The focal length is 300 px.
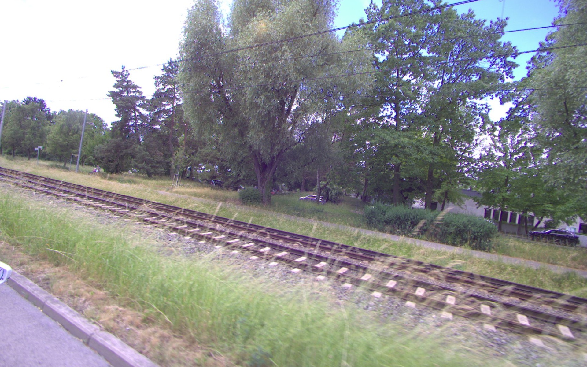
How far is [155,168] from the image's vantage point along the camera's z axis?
130 feet

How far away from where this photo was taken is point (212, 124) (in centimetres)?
2375

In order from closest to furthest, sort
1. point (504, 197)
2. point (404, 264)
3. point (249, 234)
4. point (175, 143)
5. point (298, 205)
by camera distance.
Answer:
point (404, 264)
point (249, 234)
point (298, 205)
point (504, 197)
point (175, 143)

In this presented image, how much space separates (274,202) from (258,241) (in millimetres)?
18725

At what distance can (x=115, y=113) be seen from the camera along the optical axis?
40.2 metres

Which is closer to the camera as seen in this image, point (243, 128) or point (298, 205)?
point (243, 128)

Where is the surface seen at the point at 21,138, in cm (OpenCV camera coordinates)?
(-4919, -915, 5429)

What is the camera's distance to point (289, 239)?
37.5 feet

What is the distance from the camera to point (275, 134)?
22340 mm

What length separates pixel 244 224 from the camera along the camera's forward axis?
14497 millimetres

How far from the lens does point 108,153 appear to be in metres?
38.6

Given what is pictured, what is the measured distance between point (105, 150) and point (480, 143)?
151 feet

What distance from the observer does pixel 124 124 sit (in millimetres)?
38539

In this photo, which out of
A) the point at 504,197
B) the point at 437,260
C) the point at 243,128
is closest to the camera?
the point at 437,260

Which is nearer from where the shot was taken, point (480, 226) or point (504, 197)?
point (480, 226)

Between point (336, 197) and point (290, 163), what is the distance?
25.3 meters

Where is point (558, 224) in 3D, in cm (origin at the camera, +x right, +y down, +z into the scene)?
(3107, 377, 3553)

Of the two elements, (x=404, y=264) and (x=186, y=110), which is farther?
(x=186, y=110)

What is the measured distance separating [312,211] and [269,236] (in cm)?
1563

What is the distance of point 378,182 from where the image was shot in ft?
90.2

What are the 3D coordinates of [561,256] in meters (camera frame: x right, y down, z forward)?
(13.93, 3.26, 15.74)

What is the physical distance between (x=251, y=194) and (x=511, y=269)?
59.7ft

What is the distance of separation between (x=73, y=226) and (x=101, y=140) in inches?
1680
